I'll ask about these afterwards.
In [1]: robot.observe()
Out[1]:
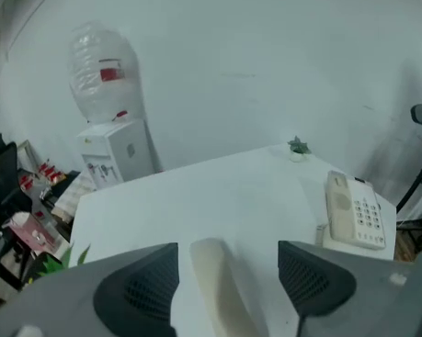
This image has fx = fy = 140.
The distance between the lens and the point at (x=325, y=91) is 48.7 cm.
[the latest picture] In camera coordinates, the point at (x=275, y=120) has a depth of 62.2 cm.
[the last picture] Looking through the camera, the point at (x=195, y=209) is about 30.1 cm away.
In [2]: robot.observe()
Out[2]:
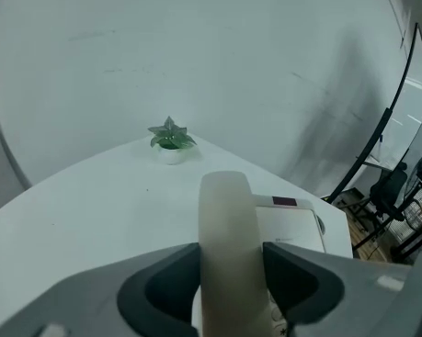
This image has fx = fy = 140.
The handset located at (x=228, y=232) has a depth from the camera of 9.1 cm.
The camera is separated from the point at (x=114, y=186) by 23.5 cm.
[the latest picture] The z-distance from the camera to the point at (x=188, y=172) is 30.0 cm.
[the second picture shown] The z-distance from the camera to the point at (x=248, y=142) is 60.2 cm.
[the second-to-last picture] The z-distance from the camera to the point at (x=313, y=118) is 56.4 cm.
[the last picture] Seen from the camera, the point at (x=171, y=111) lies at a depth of 44.7 cm.
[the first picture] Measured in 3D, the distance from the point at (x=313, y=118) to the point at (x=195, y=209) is 70.1 cm.
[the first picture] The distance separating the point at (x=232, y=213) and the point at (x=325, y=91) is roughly 70.8 cm.
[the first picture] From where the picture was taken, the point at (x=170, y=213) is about 29.2 cm away.
